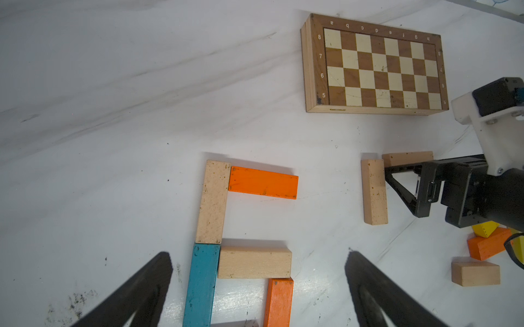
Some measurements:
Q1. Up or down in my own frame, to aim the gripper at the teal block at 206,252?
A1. down

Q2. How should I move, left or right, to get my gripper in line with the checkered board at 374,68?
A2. right

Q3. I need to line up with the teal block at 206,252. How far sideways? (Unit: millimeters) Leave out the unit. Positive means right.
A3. -60

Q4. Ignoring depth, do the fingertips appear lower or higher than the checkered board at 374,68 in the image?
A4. Lower

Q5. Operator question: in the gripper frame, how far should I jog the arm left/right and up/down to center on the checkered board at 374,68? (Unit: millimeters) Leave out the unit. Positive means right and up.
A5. (167, 77)

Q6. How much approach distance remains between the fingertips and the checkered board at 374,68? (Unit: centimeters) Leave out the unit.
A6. 23.2

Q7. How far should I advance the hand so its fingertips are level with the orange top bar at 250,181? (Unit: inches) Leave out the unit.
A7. 5.1

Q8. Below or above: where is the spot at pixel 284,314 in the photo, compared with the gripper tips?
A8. Below

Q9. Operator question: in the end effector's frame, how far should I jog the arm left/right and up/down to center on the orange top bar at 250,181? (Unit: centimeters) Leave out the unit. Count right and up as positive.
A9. (-1.2, -3.7)

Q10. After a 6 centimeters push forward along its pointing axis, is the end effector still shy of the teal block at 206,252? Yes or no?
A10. Yes

